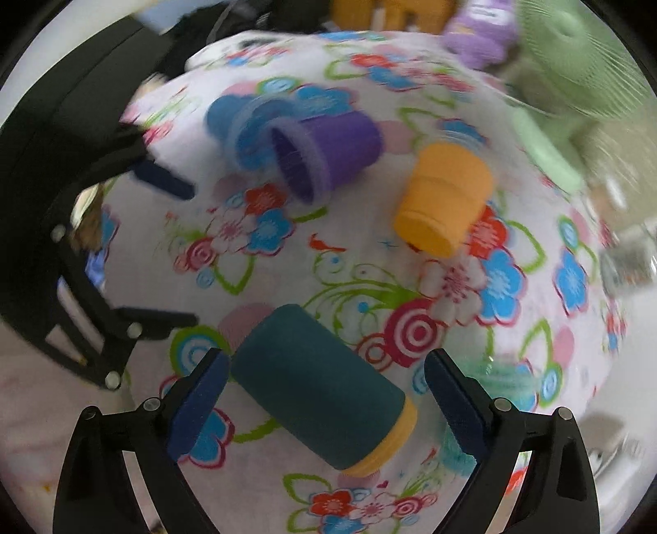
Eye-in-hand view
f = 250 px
Check which of the surface at [331, 344] and the surface at [497, 256] is farther from the camera. The surface at [497, 256].
What's the distance between the surface at [455, 265] and the surface at [497, 256]? (Unit: cm) No need to be exact. 5cm.
What distance is the surface at [348, 463] from the camera at? (Unit: cm) No need to be exact. 12cm.
